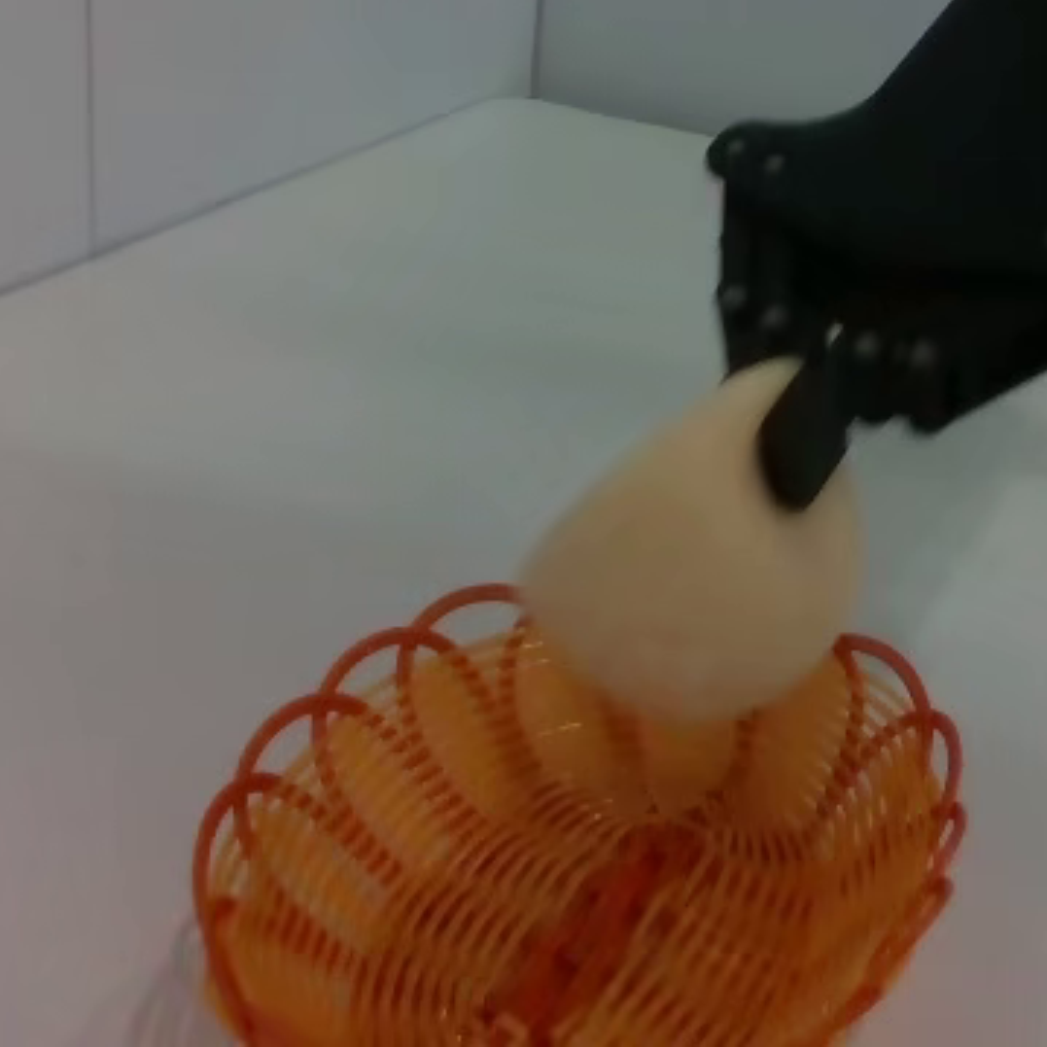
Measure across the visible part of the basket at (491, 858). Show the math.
Physical span ≈ 13.7 cm
Opposite edges: (208, 816), (963, 816)
Span in the image = 963 - 208 = 755 px
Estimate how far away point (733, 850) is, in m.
0.366
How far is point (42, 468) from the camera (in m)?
0.509
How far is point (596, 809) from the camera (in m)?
0.375
